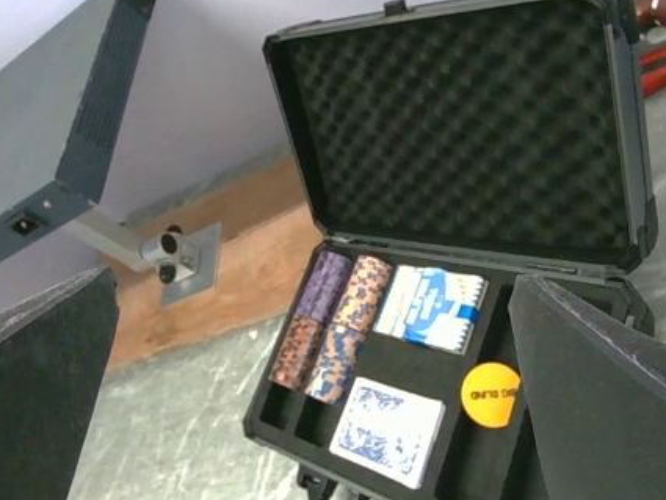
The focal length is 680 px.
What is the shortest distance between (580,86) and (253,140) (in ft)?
1.748

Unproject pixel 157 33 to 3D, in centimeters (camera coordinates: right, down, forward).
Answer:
(-20.2, -24.8, 76.4)

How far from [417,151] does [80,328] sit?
19.34 inches

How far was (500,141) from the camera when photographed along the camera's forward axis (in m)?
0.532

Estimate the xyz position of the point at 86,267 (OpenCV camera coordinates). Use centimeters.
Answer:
(-39.5, 2.6, 109.6)

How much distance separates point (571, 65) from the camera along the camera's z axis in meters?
0.462

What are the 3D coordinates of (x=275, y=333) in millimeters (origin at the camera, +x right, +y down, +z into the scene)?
(-65, 92, 772)

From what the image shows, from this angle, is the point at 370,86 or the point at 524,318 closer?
the point at 524,318

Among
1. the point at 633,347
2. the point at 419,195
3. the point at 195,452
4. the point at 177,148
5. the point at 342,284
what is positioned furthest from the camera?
the point at 177,148

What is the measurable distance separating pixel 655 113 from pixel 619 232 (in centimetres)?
15.8

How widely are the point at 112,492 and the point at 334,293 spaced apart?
15.62 inches

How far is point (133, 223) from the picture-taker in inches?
42.71

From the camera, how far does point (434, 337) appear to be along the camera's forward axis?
561 millimetres

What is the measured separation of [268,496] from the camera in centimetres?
68.1

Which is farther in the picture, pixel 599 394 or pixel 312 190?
pixel 312 190

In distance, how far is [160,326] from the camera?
2.927ft

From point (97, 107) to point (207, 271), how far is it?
32.7 cm

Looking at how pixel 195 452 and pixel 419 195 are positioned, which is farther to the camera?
pixel 195 452

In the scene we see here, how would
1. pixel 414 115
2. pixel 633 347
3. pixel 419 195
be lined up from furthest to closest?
pixel 419 195
pixel 414 115
pixel 633 347

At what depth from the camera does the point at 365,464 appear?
55.7 cm

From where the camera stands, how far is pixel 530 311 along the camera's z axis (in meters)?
0.135

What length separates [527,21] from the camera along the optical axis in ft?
1.530

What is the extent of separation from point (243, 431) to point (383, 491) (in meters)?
0.181
